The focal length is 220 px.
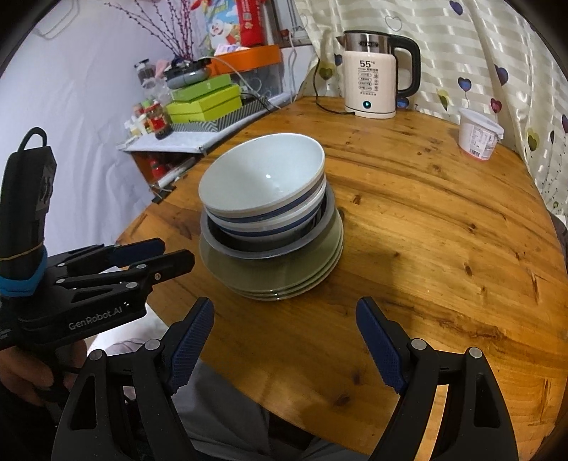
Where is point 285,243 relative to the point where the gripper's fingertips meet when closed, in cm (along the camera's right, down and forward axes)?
(0.0, -3.5, 4.0)

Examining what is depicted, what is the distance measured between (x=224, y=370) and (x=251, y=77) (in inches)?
31.65

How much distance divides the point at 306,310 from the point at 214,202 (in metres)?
0.12

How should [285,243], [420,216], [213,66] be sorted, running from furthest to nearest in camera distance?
[213,66] > [420,216] > [285,243]

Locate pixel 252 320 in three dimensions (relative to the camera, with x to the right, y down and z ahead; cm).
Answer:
(-2.9, 7.5, 19.6)

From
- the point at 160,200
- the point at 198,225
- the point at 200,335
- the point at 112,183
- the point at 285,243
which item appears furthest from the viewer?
the point at 112,183

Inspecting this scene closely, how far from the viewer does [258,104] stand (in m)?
0.59

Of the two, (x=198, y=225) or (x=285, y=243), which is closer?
(x=285, y=243)

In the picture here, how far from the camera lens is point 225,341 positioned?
7.29 inches

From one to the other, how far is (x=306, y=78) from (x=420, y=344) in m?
0.73

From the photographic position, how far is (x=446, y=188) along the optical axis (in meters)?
0.26

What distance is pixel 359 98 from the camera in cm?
43.0

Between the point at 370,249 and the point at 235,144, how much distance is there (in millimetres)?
375

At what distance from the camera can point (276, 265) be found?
19.0cm

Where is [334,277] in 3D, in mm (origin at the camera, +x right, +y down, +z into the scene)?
(51, 36, 211)

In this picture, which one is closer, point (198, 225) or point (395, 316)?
point (395, 316)

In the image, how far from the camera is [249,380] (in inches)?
6.27

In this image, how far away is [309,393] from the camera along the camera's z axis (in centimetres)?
14.5

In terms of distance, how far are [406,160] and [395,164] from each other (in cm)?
3.1

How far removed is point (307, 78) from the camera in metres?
0.54

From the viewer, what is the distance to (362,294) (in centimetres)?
19.3

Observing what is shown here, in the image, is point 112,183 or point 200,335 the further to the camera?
point 112,183

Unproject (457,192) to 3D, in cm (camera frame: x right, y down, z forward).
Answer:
(27.0, -7.5, 25.4)

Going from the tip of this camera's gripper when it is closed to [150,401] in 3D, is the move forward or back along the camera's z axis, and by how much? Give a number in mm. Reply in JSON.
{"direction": "back", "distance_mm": 86}

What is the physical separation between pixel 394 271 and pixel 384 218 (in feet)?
0.24

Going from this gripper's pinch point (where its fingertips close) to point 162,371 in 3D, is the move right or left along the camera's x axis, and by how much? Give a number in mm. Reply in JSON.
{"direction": "left", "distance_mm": 45}

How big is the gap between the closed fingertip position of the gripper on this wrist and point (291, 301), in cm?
7.6
